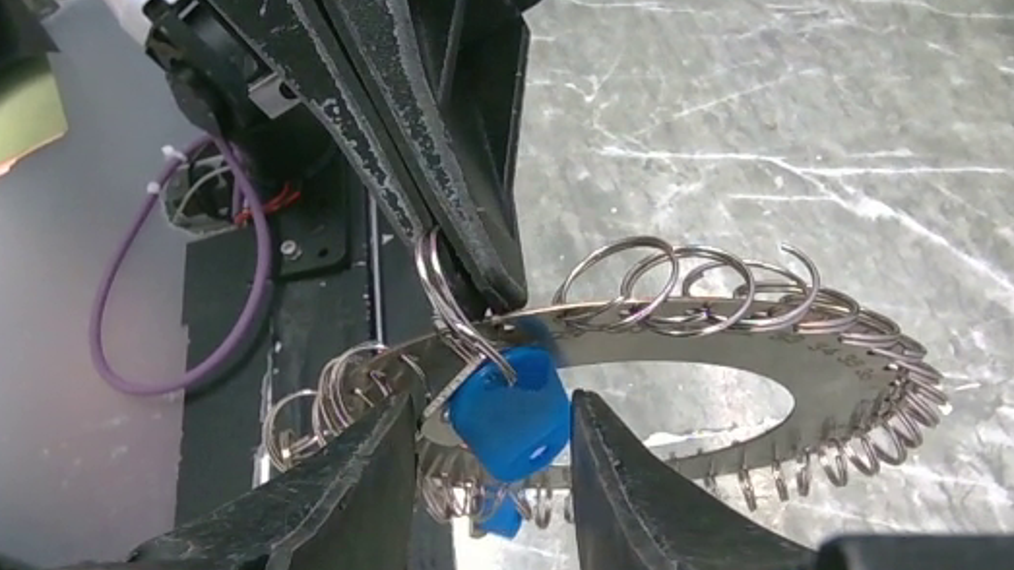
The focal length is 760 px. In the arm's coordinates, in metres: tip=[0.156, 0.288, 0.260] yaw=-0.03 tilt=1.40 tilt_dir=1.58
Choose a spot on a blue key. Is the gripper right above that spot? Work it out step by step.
Blue key: pixel (503, 413)
Spot straight below the gripper: (489, 406)
Error right in the image ≈ 0.004 m
Error up in the image ≈ -0.004 m
Image right, in the arm's axes = (cos(yaw), sin(yaw)) = (cos(-0.03), sin(-0.03)) = (1.000, -0.030)
Image up, in the arm's axes = (-sin(yaw), cos(yaw)) = (0.030, 1.000)
Move = error right * image right + error up * image up = 0.004 * (1.000, -0.030) + (-0.004) * (0.030, 1.000) = (0.004, -0.004) m
Goal = tip + move = (0.156, 0.288) + (0.004, -0.004) = (0.160, 0.284) m
Distance to move = sqrt(0.004^2 + (-0.004)^2) = 0.006 m
Lined up (within 0.02 m)? 0.006 < 0.02, so yes
